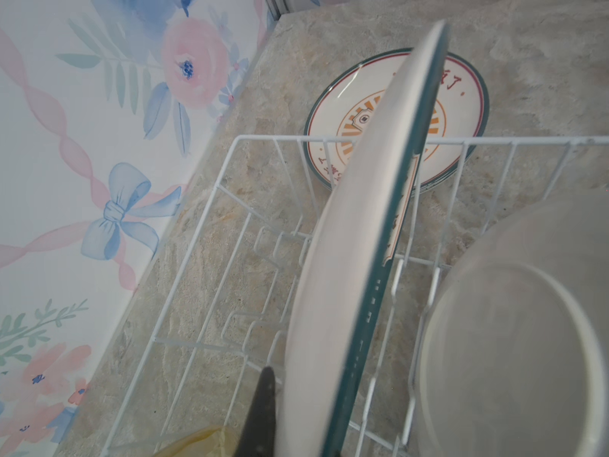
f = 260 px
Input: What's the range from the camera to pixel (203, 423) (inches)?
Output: around 11.1 inches
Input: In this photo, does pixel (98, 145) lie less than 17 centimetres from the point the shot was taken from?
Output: no
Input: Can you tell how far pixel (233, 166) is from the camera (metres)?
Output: around 0.418 metres
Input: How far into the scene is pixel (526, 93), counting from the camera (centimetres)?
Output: around 30.0 centimetres
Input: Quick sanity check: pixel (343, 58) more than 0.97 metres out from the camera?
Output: no
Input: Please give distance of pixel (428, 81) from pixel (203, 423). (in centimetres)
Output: around 35.9 centimetres
